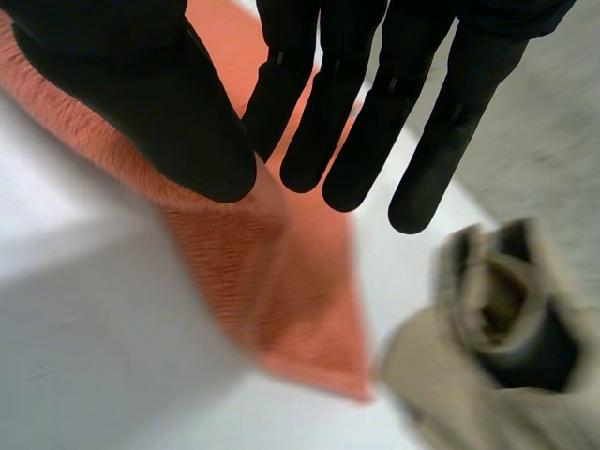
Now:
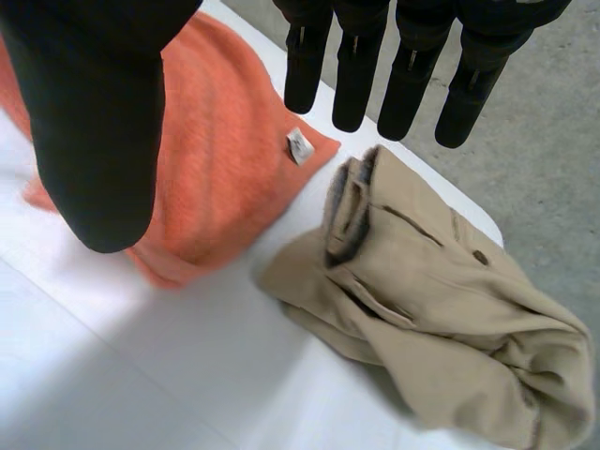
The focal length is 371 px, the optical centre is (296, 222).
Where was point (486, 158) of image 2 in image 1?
[589, 256]
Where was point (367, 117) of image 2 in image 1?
[455, 183]
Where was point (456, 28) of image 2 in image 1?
[582, 107]
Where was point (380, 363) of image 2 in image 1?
out of view
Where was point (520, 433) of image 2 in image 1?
out of view
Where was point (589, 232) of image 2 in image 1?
out of view
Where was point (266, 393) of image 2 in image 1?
out of view
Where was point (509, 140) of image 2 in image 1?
out of view
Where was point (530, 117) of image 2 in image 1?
out of view
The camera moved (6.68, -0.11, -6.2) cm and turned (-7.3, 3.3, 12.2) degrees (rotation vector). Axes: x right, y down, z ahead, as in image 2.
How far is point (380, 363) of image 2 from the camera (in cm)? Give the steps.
In image 1: out of view, so can't triangulate
Depth by eye ≈ 23.7 cm
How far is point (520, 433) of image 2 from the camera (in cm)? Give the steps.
In image 1: out of view, so can't triangulate
Depth by eye ≈ 22.9 cm
